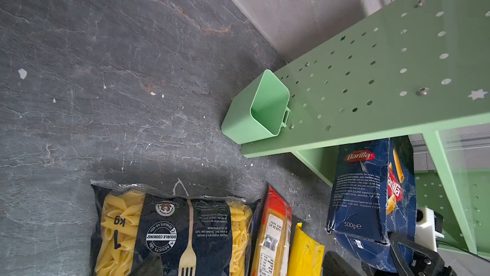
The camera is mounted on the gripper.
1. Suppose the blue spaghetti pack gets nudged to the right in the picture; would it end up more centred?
no
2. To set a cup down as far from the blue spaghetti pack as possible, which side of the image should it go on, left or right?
left
